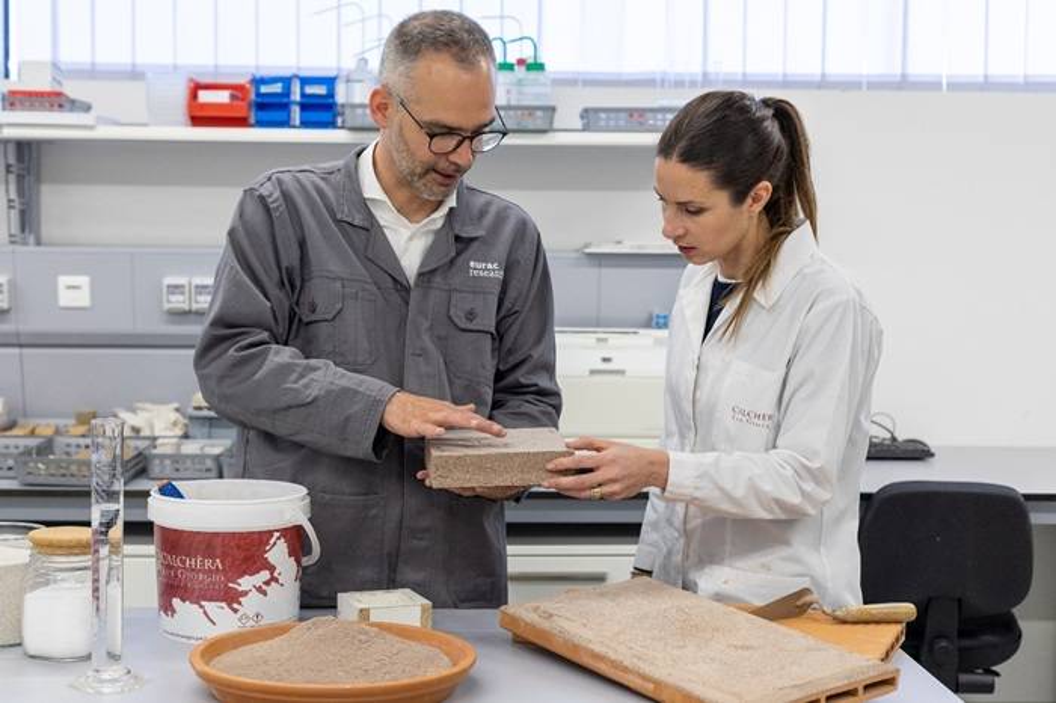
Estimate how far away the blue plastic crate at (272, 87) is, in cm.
318.0
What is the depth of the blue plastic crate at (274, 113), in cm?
319.1
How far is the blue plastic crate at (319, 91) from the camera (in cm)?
318.0
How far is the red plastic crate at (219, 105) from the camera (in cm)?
317.2
